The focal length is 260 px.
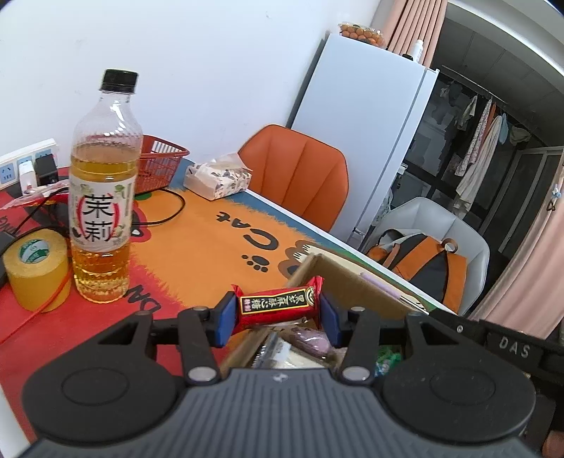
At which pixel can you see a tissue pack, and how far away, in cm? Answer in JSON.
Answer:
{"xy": [219, 176], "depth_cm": 53.3}

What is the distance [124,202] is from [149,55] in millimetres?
507

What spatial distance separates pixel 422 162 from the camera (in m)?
2.813

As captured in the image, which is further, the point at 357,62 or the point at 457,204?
the point at 457,204

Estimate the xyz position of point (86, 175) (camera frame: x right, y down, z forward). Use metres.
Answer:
(-0.149, -0.046, 0.159)

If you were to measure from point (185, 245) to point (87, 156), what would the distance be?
230 millimetres

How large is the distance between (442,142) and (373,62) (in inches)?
94.98

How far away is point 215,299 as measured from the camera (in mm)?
305

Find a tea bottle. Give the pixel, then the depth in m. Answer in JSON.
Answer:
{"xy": [102, 197], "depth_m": 0.172}

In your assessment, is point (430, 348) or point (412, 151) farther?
point (412, 151)

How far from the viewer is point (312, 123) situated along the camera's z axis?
43.66 inches

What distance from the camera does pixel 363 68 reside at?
3.081ft

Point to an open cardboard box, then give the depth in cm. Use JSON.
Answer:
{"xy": [338, 278], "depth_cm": 26.9}

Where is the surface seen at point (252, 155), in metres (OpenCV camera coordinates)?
(-0.108, -0.315, 1.000)

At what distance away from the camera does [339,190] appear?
1.027m

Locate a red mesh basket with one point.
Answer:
(159, 166)

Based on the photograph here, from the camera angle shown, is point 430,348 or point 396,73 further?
point 396,73

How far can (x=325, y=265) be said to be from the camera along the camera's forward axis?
0.271 meters

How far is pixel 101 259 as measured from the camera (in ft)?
0.656

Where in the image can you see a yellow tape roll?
(37,268)

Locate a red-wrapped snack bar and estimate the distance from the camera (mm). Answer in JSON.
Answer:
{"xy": [279, 305], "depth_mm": 137}

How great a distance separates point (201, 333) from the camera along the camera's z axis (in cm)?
8.2
